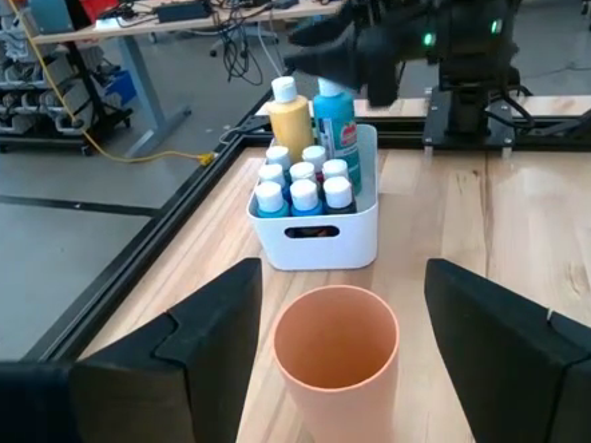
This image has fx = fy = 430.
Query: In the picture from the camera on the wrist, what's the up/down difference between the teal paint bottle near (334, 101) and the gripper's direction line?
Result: Should be 0.002 m up.
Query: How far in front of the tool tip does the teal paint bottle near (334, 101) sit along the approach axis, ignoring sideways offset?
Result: That'd be 0.380 m.
